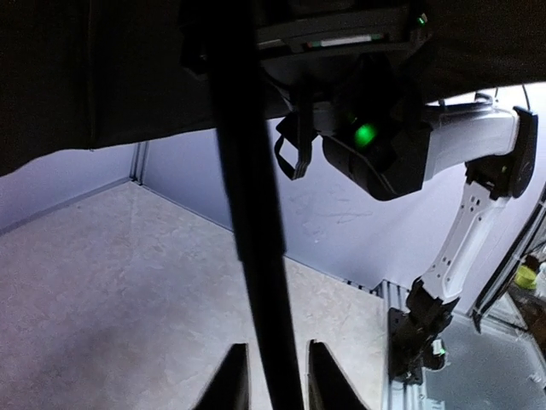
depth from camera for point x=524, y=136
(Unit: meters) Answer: about 0.280m
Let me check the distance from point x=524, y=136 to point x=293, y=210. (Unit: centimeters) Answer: about 53.1cm
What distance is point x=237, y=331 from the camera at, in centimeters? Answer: about 43.7cm
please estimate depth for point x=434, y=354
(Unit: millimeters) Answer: about 496mm
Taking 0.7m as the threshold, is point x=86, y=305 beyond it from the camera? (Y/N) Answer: N
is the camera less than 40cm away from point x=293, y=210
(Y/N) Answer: N
